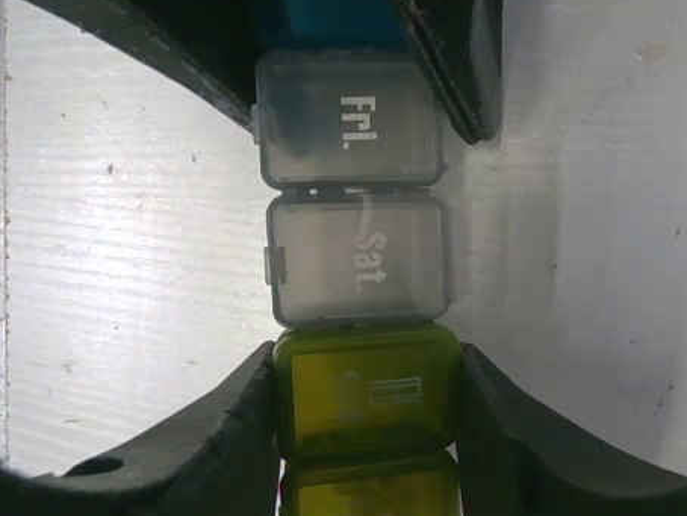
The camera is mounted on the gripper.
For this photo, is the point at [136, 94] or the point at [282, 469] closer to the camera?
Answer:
Pretty sure it's the point at [282, 469].
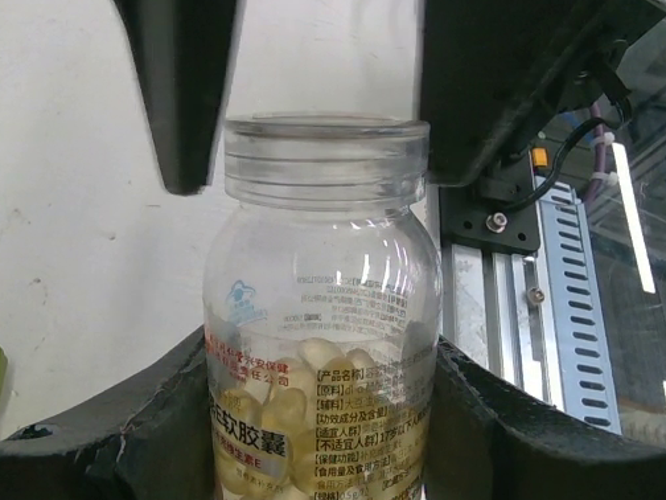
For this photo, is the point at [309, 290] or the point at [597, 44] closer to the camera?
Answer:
Pretty sure it's the point at [309, 290].
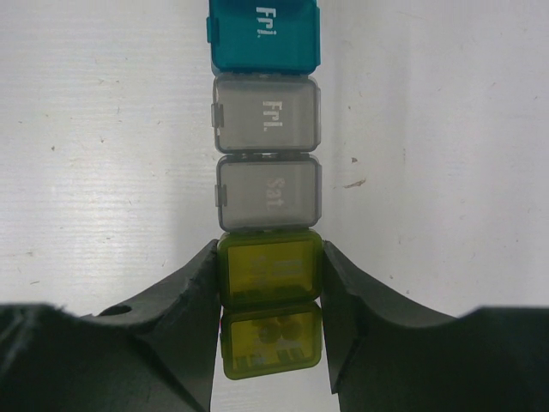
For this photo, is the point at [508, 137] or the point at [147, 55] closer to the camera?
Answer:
Pretty sure it's the point at [147, 55].
